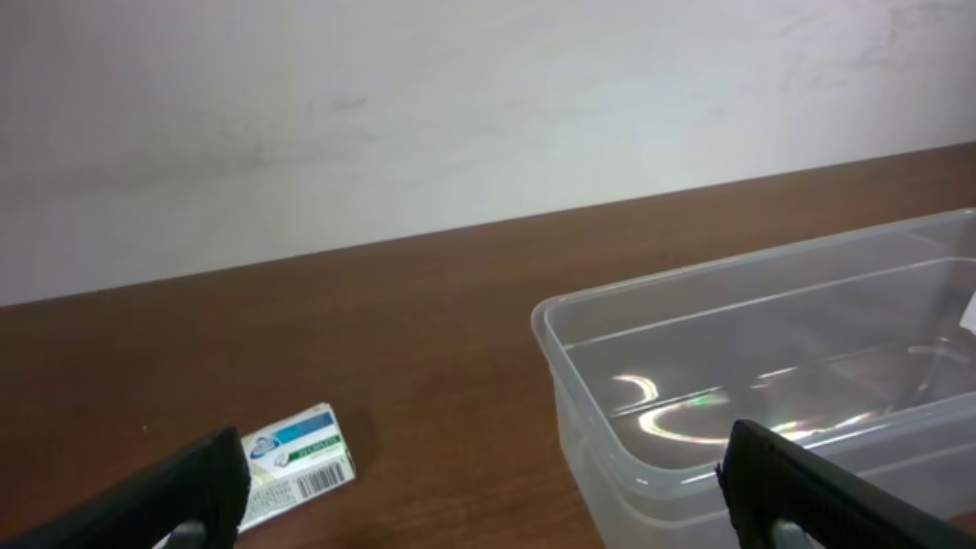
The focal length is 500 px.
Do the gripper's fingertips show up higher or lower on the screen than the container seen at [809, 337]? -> Lower
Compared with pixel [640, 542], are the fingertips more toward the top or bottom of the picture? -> Top
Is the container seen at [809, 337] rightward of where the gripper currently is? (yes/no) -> Yes
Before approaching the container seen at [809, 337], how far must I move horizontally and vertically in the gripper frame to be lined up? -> 21.8 cm to the right, 11.3 cm down
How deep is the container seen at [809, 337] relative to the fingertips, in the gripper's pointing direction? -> 21.3 cm
